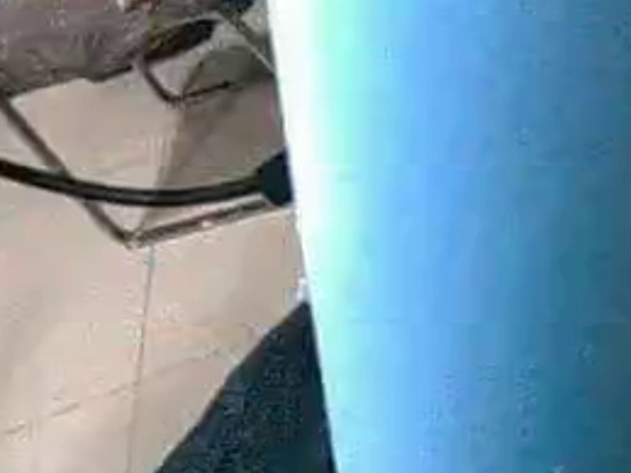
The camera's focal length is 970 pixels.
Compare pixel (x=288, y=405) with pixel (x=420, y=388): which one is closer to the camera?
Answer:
pixel (x=420, y=388)
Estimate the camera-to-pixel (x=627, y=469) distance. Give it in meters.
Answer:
0.06 metres
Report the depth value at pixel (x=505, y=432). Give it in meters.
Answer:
0.06 metres
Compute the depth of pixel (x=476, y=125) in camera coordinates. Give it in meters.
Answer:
0.05 metres
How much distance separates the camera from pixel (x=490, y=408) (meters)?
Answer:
0.06 metres
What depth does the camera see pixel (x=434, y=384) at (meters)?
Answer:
0.06 metres
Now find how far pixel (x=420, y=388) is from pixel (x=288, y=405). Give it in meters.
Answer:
0.02 metres
